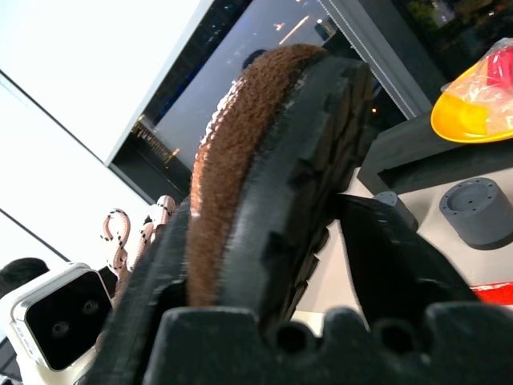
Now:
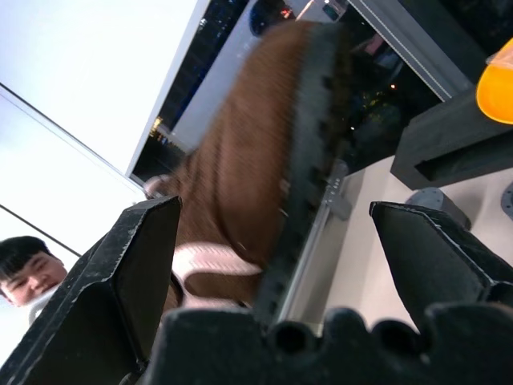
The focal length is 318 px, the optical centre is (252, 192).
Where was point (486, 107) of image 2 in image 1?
[437, 127]
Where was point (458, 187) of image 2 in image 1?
[411, 194]
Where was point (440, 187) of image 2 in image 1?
[397, 194]
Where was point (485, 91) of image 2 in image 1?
[438, 113]
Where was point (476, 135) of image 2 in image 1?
[428, 149]
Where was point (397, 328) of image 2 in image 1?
on the gripper
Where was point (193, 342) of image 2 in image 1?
on the gripper
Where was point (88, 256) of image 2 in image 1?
on the gripper
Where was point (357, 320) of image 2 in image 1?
on the gripper
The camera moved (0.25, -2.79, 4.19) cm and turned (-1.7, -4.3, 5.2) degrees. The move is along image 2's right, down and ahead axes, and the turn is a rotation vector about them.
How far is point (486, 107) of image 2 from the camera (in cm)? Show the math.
In image 1: (437, 127)
Lens distortion: small
With the camera's turn undone = (437, 127) rotated by (1.7, 4.3, -5.2) degrees = (464, 95)
Shift in x = 464 - 486 = -22 px
Pixels from centre = 464 - 252 = 212 px
Depth = (focal length * move right - pixels from centre * move ahead) / shift = (318 * 0.25 - 212 * 4.19) / (-22) = (79.5 - 888.28) / (-22) = -808.78 / (-22) = 36.8 cm
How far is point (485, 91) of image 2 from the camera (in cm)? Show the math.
In image 1: (438, 113)
Lens distortion: small
With the camera's turn undone = (438, 113) rotated by (1.7, 4.3, -5.2) degrees = (464, 80)
Shift in x = 464 - 485 = -21 px
Pixels from centre = 464 - 252 = 212 px
Depth = (focal length * move right - pixels from centre * move ahead) / shift = (318 * 0.25 - 212 * 4.19) / (-21) = (79.5 - 888.28) / (-21) = -808.78 / (-21) = 38.5 cm
